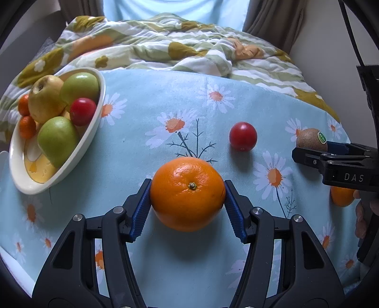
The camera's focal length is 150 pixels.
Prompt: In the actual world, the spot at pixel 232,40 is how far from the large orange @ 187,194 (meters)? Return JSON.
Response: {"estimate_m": 0.780}

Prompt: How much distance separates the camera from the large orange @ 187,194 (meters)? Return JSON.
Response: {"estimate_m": 0.088}

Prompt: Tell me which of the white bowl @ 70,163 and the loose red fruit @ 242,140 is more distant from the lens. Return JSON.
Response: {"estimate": "loose red fruit"}

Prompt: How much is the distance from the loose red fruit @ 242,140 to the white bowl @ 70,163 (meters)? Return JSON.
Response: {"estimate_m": 0.170}

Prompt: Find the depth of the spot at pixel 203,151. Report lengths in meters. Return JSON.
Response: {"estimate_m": 0.155}

